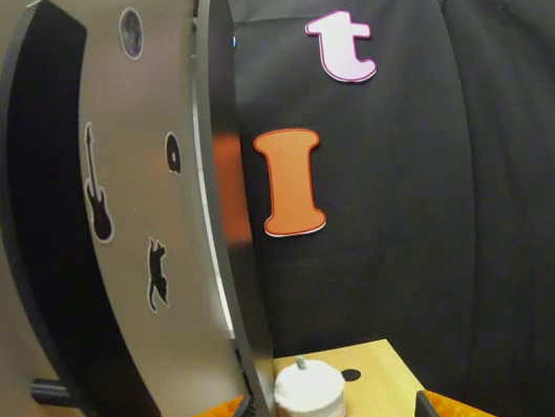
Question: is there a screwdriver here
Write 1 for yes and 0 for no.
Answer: 0

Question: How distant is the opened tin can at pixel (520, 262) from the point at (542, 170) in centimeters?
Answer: I don't see the opened tin can anywhere in the frame.

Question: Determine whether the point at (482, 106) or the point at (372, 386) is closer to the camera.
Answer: the point at (372, 386)

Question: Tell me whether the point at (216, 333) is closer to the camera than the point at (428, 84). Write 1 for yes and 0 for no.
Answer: 1

